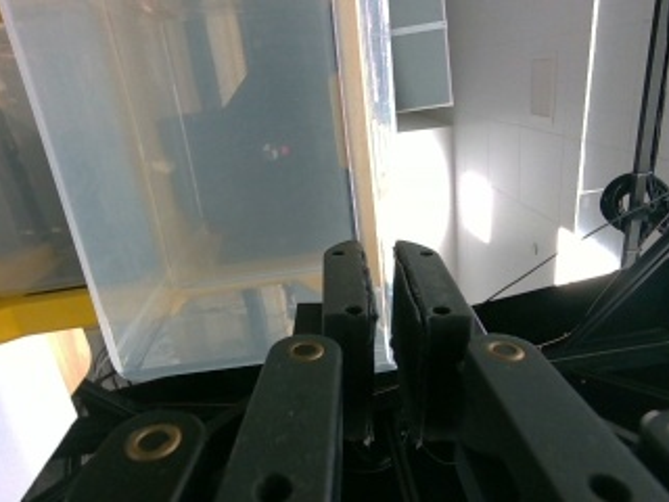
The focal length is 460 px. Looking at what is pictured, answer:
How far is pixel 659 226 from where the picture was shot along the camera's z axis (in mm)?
1356

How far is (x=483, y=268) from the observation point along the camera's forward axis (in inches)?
126.01

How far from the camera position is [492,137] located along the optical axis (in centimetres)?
282.0

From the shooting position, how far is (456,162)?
3.329 meters

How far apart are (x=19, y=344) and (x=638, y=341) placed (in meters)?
1.511

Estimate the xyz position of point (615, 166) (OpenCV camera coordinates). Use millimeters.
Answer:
(1122, -338, 1787)

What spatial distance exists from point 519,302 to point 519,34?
1699 mm

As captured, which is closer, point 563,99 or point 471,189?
point 563,99

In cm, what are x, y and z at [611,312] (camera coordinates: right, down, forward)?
(81.3, 18.1, 131.6)

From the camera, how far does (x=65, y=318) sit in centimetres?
21.1

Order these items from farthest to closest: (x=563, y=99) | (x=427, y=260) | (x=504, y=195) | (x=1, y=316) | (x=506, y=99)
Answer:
(x=504, y=195)
(x=506, y=99)
(x=563, y=99)
(x=1, y=316)
(x=427, y=260)

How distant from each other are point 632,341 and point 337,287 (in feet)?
5.071

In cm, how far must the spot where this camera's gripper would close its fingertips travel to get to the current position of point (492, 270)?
317.9

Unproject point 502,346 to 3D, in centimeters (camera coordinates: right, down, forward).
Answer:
(2.7, 1.5, 7.2)

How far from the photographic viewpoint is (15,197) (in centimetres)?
19.8

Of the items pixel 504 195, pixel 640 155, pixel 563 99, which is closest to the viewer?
pixel 640 155

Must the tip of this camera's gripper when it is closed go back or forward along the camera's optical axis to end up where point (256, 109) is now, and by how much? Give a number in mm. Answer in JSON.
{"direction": "forward", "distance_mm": 86}

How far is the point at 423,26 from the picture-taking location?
6.430ft

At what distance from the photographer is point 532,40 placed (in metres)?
2.282

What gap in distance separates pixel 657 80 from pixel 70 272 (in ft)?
5.407

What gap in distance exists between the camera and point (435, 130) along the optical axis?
10.649 feet

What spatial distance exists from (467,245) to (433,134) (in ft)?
2.784

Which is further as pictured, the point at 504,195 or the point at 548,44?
the point at 504,195

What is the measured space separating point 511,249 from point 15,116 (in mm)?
2923

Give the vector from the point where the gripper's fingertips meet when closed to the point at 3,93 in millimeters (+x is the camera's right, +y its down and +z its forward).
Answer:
(-145, -71, 73)

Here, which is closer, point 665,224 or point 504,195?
point 665,224

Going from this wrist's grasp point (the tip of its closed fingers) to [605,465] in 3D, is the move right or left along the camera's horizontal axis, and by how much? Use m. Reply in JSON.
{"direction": "right", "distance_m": 0.019}
